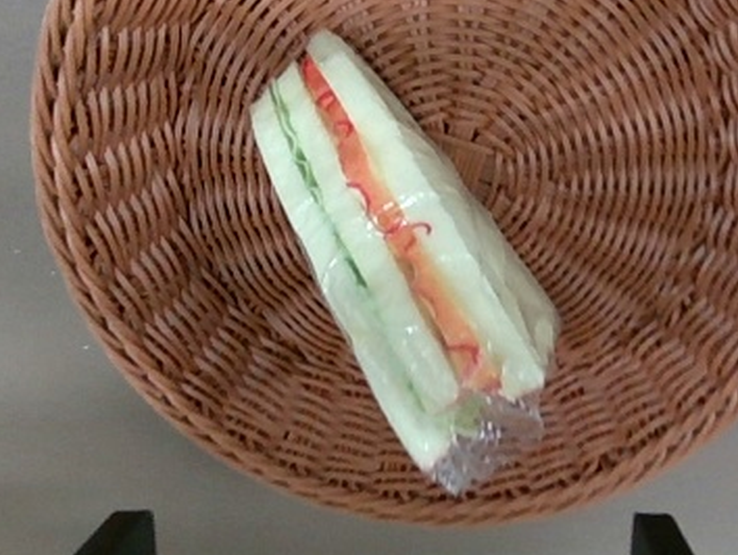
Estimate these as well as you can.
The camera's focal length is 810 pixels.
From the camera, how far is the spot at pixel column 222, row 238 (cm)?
Roughly 34.7 cm.
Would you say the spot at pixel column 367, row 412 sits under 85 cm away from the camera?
yes
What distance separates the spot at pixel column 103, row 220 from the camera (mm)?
Depth: 313 mm.
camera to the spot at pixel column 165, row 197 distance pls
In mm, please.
Roughly 334 mm from the viewpoint.
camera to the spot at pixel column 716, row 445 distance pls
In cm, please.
Depth: 38.2 cm.
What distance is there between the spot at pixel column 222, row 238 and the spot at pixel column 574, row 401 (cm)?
Roughly 16.7 cm in a straight line.
